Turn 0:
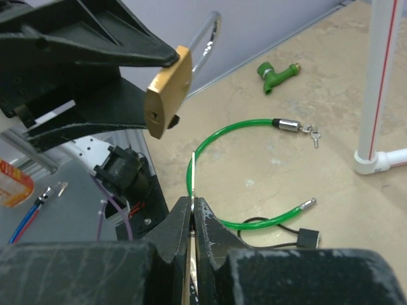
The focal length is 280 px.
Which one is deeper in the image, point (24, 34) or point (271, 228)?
point (271, 228)
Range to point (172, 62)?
7.0in
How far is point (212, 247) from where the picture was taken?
3.0in
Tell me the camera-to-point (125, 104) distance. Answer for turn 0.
9.1in
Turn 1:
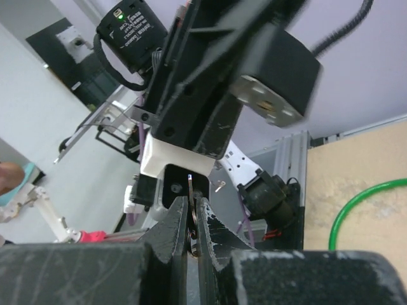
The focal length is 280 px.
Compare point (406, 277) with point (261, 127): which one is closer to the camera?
point (406, 277)
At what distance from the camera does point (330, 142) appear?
28.1in
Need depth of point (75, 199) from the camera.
101.4in
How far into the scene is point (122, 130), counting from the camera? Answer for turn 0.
31.9in
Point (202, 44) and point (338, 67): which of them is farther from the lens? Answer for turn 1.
point (338, 67)
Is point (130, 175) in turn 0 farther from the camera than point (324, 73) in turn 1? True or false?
false
